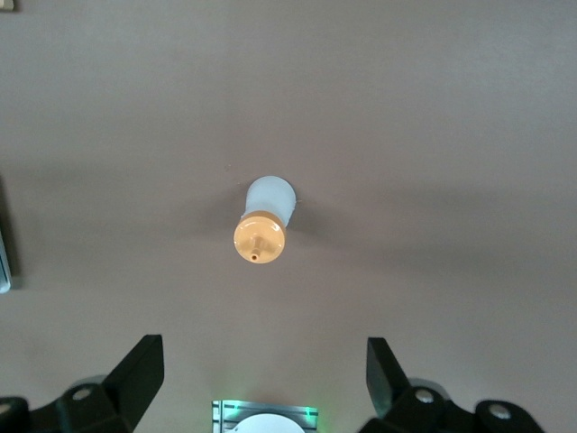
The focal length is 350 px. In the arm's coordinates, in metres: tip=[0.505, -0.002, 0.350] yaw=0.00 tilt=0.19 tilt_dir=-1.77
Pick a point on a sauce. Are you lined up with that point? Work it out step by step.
Sauce: at (263, 226)
Going straight down, the gripper lands at: (289, 187)
Error right in the picture ≈ -0.023 m
Error up in the picture ≈ -0.009 m
Picture right, in the arm's axes = (cos(yaw), sin(yaw)) = (cos(0.00), sin(0.00)) = (1.000, 0.000)
Picture up, in the arm's axes = (-sin(yaw), cos(yaw)) = (0.000, 1.000)
Move = error right * picture right + error up * picture up = -0.023 * (1.000, 0.000) + (-0.009) * (0.000, 1.000) = (-0.023, -0.009) m
New position = tip + move = (0.505, -0.002) + (-0.023, -0.009) = (0.482, -0.011) m
Distance to move = sqrt((-0.023)^2 + (-0.009)^2) = 0.025 m
Lined up (within 0.02 m)? 0.025 >= 0.02, so no
